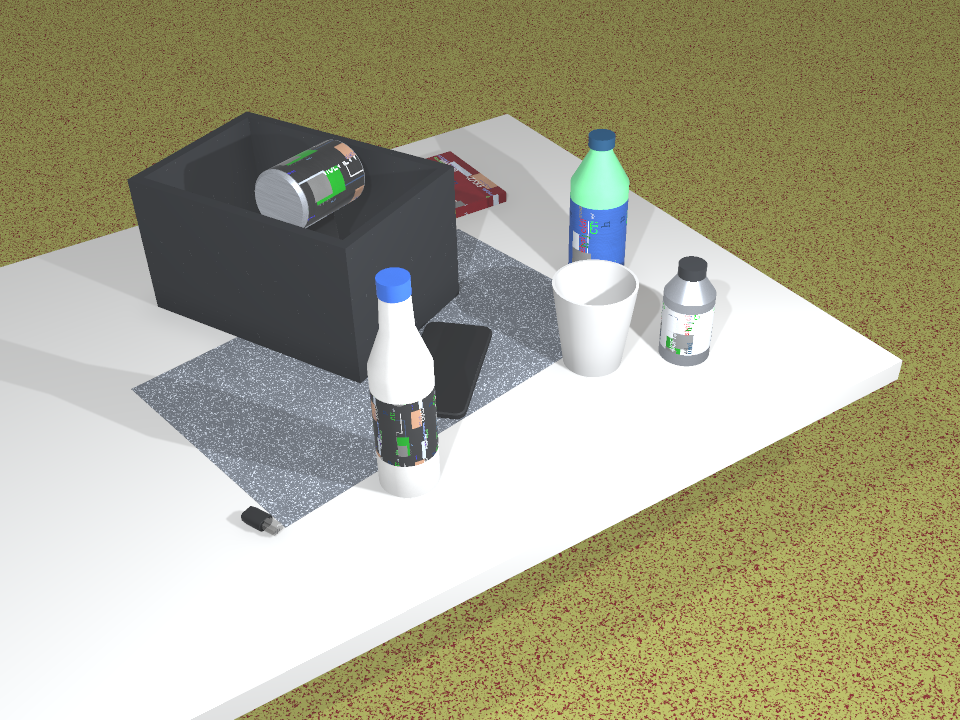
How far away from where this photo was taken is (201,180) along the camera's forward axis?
1.315 m

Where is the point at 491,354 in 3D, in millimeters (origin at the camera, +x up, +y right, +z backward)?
(6, 13, -1242)

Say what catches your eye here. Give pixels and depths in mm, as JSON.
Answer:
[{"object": "bottle", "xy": [687, 314], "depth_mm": 1175}]

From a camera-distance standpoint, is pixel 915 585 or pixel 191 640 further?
pixel 915 585

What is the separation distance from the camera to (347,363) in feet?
3.933

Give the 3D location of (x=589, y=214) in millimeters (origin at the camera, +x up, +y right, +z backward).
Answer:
(166, 125, -1273)

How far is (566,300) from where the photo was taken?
45.03 inches

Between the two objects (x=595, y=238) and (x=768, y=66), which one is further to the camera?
(x=768, y=66)

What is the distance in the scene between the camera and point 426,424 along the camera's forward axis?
1.020 meters

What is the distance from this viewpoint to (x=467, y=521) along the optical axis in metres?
1.037

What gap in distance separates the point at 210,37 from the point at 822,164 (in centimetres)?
215.8

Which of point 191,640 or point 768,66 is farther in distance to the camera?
point 768,66

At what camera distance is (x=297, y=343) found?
48.30 inches

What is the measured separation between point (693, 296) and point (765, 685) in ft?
2.670

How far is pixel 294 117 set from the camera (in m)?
3.378

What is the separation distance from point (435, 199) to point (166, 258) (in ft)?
1.043

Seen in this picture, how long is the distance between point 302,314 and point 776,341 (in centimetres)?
52.5

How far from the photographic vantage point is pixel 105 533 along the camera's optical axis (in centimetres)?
103.6
